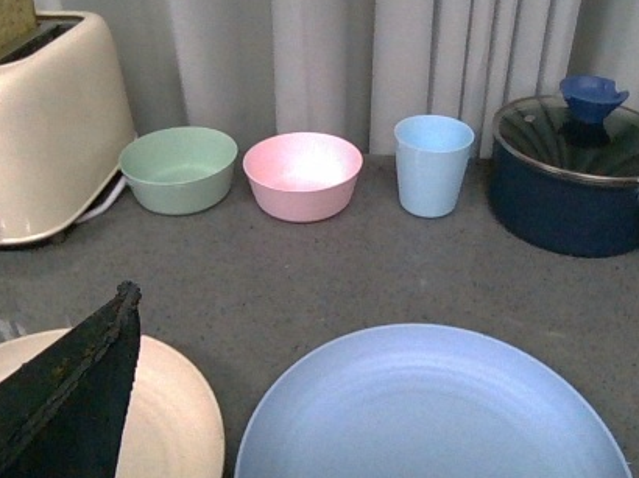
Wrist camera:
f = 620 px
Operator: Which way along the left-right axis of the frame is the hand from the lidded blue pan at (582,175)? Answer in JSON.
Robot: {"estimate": "left"}
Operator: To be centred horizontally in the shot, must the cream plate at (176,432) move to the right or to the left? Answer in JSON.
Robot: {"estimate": "right"}
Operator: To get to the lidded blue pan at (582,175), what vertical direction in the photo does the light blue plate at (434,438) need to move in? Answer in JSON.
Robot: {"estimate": "up"}
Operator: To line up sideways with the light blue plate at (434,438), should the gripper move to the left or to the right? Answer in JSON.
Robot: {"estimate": "right"}
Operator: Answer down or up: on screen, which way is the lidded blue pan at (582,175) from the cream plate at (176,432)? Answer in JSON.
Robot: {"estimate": "up"}
